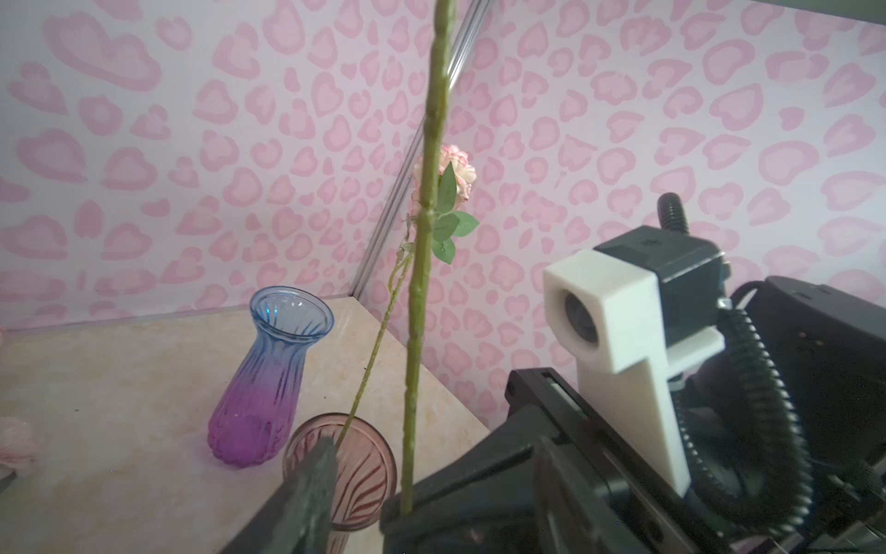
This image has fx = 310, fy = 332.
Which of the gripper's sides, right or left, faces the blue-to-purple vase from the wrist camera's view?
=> left
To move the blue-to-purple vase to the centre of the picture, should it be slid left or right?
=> right
